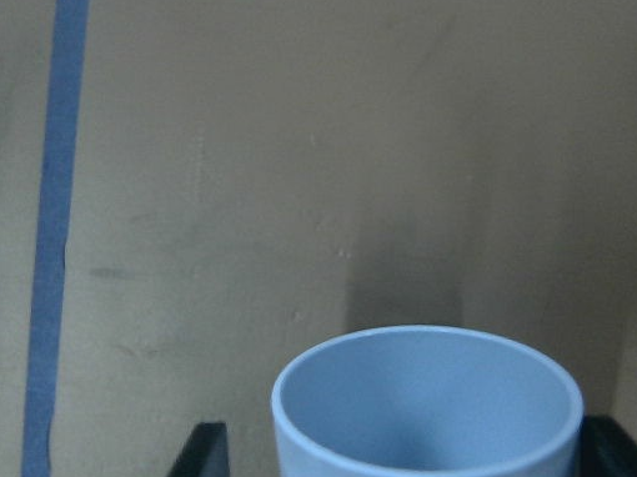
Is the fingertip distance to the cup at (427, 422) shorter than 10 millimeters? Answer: no
